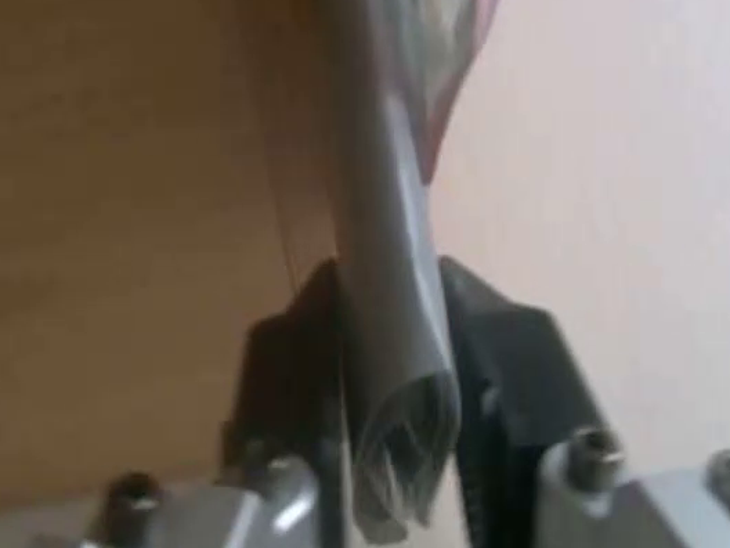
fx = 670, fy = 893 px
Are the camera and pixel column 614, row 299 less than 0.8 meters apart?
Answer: Yes.
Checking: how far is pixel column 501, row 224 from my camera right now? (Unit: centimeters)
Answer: Around 39.9 centimeters.
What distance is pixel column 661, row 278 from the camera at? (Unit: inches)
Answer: It's 15.3 inches away.
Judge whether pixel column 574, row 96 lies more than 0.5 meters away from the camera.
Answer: No.
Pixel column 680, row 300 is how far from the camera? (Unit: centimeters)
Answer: It's about 38.6 centimeters away.
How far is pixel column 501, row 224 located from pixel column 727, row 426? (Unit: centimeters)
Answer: ~14.6 centimeters
